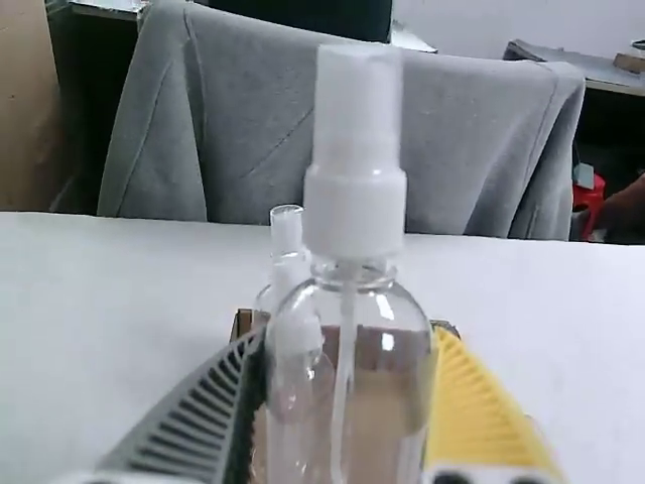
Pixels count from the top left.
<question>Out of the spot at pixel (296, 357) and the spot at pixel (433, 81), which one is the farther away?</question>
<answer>Comparing how far the spot at pixel (296, 357) and the spot at pixel (433, 81) are from the camera, the farther is the spot at pixel (433, 81).</answer>
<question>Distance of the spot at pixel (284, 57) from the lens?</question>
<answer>From the lens, the spot at pixel (284, 57) is about 464 mm away.</answer>
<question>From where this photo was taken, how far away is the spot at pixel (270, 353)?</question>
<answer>In this image, the depth of the spot at pixel (270, 353) is roughly 109 mm.</answer>
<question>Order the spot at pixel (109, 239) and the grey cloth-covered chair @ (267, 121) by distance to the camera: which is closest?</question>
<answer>From the camera's viewpoint, the closer of the spot at pixel (109, 239) and the grey cloth-covered chair @ (267, 121) is the spot at pixel (109, 239).</answer>
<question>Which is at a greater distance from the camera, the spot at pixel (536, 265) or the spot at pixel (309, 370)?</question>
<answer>Ranking the spot at pixel (536, 265) and the spot at pixel (309, 370) by depth, the farther comes out as the spot at pixel (536, 265).</answer>
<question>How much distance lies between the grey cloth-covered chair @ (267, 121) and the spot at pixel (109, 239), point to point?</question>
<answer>The direct distance between the grey cloth-covered chair @ (267, 121) and the spot at pixel (109, 239) works out to 207 mm.</answer>
